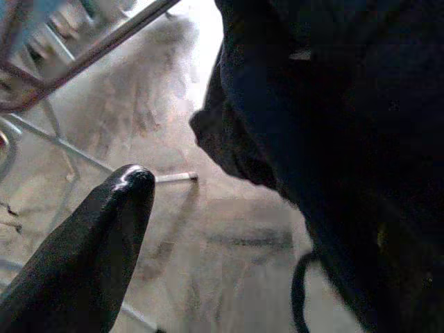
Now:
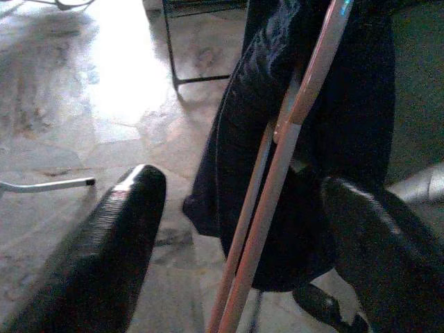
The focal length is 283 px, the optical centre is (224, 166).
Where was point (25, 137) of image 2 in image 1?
[140, 135]
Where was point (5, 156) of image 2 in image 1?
[126, 153]
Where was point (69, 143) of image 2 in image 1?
[175, 142]
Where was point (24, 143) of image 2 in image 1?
[140, 141]
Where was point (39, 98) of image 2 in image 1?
[151, 101]
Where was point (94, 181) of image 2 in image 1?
[197, 177]
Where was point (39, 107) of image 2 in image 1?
[151, 108]
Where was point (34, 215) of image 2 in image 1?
hidden
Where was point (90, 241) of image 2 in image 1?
on the gripper
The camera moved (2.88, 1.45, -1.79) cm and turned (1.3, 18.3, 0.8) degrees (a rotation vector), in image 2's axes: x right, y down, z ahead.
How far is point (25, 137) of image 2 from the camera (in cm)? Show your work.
Same point in image 1: (140, 135)
Lens distortion: small
Without the rotation = (140, 135) rotated by (-1.3, -18.3, -0.8) degrees = (27, 139)
Shift in x = 27 − 25 = 2 px, too small to triangulate
Estimated depth ≈ 105.9 cm
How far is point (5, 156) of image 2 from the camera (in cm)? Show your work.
Same point in image 1: (126, 153)
Lens distortion: small
Without the rotation = (126, 153) rotated by (-1.3, -18.3, -0.8) degrees = (8, 160)
Shift in y = 160 − 156 = 4 px, too small to triangulate
Estimated depth ≈ 100.5 cm
